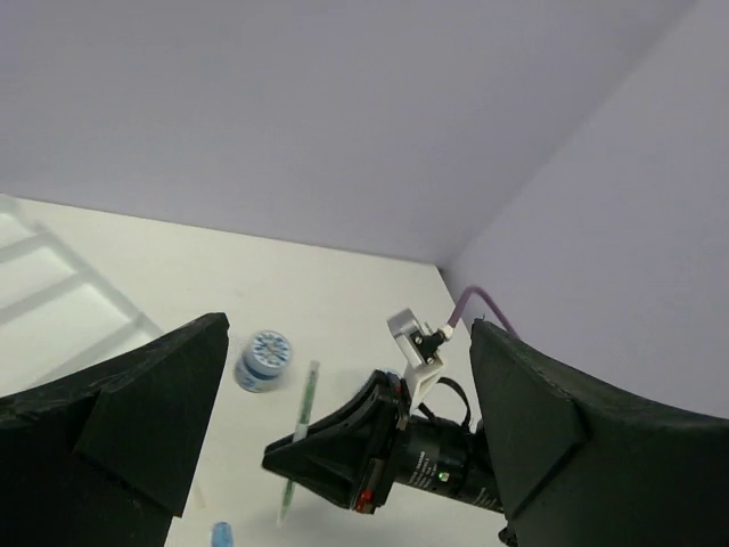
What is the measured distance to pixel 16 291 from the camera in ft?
1.861

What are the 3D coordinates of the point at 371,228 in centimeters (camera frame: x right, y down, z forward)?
(1.6, -10.4, 95.2)

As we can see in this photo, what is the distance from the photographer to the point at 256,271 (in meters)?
0.810

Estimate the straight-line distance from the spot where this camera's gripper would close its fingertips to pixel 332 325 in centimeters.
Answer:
67.5

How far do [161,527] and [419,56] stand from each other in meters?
0.696

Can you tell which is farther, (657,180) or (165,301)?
(657,180)

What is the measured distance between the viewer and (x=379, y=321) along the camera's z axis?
89.0 cm

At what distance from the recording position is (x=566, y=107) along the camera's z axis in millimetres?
837

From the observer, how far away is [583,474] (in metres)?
0.072

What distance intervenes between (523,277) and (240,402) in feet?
2.098

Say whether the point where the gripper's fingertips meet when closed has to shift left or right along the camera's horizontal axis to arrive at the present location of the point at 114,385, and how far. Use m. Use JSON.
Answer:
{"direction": "left", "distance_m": 0.043}

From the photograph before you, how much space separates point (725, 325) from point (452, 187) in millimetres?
513

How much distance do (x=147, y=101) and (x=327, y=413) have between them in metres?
0.516

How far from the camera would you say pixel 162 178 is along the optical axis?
707 millimetres

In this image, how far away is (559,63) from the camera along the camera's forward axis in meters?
0.751

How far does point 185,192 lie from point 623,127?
793 millimetres

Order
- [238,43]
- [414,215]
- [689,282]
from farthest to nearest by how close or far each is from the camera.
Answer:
[414,215] > [689,282] > [238,43]

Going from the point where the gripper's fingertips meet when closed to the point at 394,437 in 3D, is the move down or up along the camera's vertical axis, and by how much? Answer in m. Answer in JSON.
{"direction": "down", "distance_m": 0.106}

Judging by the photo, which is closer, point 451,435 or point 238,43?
point 451,435

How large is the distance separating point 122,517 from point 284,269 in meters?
0.771

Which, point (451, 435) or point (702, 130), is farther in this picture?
point (702, 130)

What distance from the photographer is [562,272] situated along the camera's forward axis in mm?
892

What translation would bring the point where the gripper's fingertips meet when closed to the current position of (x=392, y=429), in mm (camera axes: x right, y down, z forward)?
(28, 101, 197)

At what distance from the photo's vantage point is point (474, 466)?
355 mm

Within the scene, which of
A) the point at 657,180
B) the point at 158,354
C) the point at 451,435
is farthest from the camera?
the point at 657,180

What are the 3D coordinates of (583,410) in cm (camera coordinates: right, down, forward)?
(3.6, 2.2, 7.4)

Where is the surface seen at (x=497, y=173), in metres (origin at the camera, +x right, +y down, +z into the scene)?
(0.276, -0.216, 0.928)
